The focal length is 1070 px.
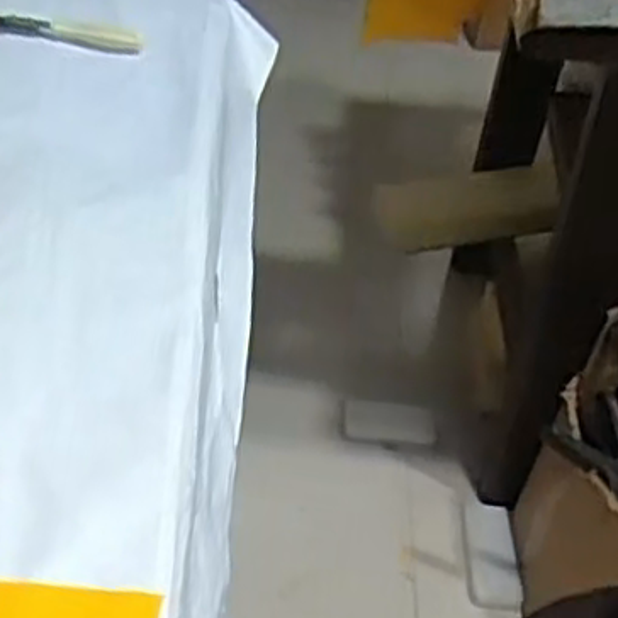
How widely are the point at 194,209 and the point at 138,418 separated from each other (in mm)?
218

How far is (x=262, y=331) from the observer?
171.8 centimetres

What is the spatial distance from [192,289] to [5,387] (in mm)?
165

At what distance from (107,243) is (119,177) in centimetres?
8.0

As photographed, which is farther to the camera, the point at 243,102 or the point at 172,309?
the point at 243,102

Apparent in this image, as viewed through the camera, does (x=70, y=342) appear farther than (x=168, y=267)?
No

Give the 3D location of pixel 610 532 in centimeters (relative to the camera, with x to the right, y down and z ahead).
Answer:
(33.2, 25.0, 123.5)

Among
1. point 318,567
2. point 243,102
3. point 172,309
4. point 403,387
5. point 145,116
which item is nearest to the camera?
point 172,309

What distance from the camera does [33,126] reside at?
0.76 metres

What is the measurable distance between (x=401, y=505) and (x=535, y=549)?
185mm

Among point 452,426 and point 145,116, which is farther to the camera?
point 452,426

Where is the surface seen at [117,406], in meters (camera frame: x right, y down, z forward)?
(-0.104, 0.053, 0.575)

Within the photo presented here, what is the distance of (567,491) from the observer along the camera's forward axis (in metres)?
1.29

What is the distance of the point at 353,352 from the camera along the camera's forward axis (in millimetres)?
1742

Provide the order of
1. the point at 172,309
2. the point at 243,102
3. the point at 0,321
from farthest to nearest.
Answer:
the point at 243,102, the point at 172,309, the point at 0,321

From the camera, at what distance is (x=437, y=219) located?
1673 mm

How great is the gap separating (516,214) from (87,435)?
1286 mm

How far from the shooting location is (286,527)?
1451mm

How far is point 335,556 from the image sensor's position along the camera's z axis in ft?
4.67

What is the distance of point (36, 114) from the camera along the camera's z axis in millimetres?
766

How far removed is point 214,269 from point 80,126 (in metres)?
0.15

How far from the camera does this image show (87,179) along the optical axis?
0.73 meters

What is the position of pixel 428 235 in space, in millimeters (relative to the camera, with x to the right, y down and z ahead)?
(178, -111, 1676)
